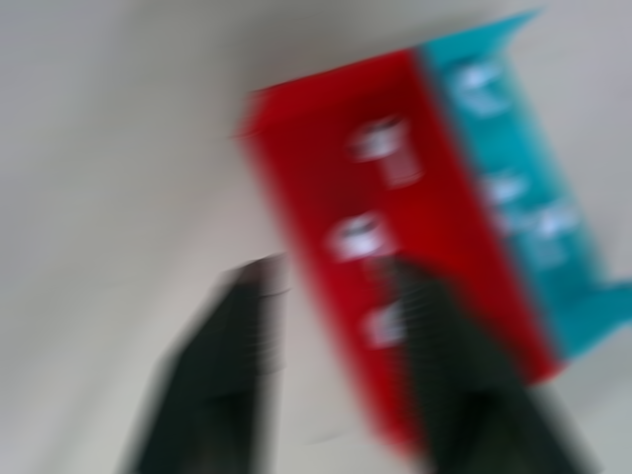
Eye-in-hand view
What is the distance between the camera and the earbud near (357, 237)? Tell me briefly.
It's about 18.6 cm away.

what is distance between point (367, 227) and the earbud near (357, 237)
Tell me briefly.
My estimate is 0.8 cm.

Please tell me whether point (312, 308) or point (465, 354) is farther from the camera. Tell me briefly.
Looks like point (312, 308).

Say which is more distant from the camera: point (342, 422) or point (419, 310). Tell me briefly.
That's point (342, 422).

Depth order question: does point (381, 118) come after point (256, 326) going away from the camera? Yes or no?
Yes

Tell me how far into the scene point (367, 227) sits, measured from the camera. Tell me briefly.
It's 18.9 cm away.

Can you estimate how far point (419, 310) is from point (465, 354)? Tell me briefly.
Roughly 1.5 cm.

